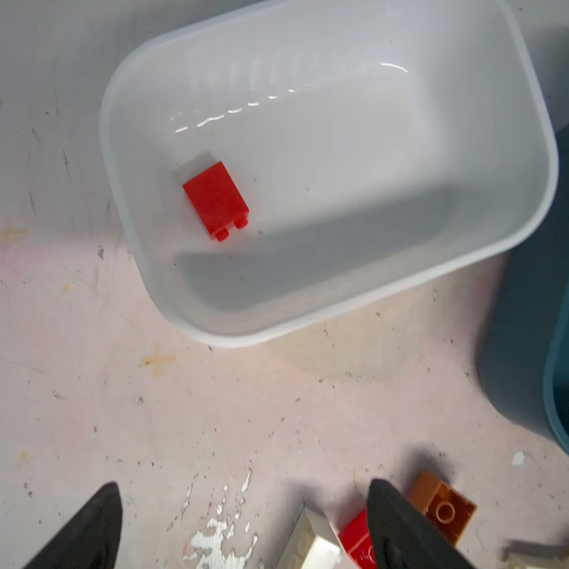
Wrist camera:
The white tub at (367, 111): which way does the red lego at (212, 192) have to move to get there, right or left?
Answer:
Right
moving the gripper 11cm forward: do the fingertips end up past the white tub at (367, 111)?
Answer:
No
